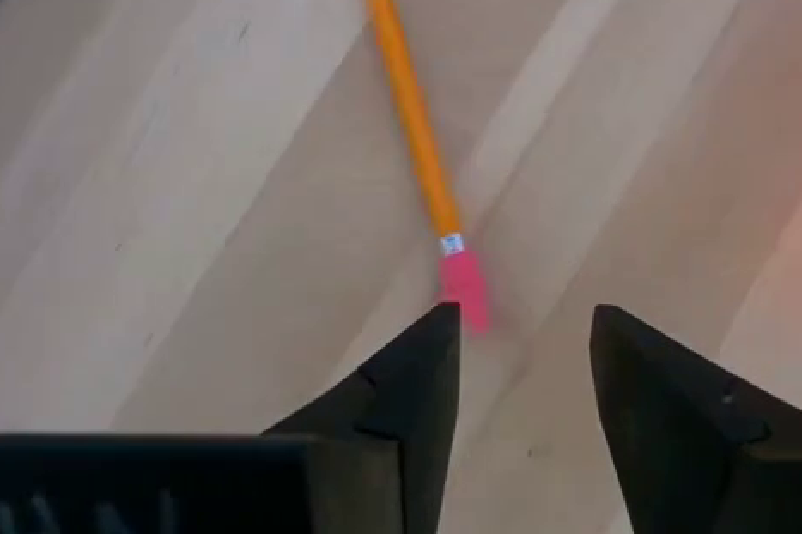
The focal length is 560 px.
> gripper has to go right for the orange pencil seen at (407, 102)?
No.
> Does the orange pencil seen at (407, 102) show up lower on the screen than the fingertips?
No.
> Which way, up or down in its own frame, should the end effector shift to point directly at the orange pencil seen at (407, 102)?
Up.
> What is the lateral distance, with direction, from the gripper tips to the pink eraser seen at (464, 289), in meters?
Left by 0.014 m.
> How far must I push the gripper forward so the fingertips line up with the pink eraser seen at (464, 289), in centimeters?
5.2 cm.
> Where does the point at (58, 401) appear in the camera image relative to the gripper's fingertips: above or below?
Below.
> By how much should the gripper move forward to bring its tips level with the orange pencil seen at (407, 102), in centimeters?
7.2 cm.
